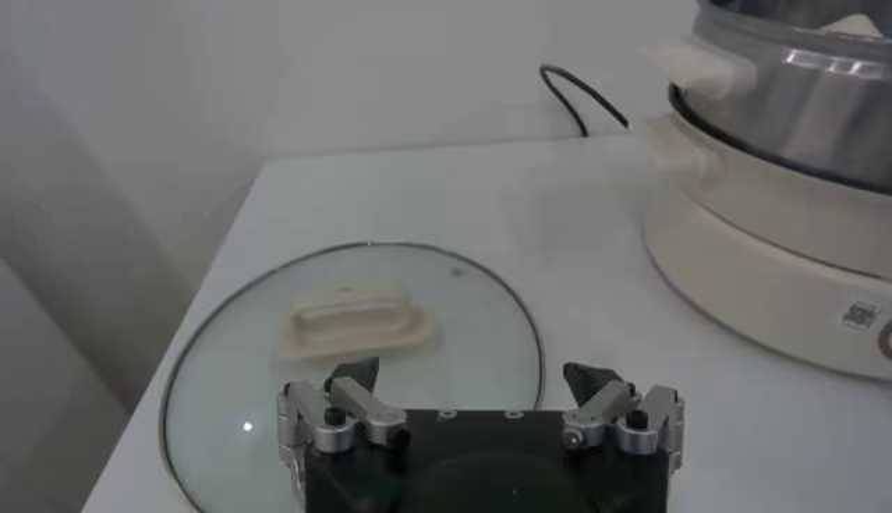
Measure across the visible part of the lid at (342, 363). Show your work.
Real size ≈ 28.5 cm
Edge pixels: (162, 440), (512, 292)
Apparent size = √((512 − 162)² + (440 − 292)²) = 380 px
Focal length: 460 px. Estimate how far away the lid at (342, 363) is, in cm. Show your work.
Depth = focal length × real size / apparent size = 460 × 28.5 / 380 = 34.5 cm
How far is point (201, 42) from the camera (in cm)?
54.7
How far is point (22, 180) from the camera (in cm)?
62.9
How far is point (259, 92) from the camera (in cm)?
58.9
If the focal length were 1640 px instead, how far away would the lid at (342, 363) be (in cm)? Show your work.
Depth = focal length × real size / apparent size = 1640 × 28.5 / 380 = 123.0 cm
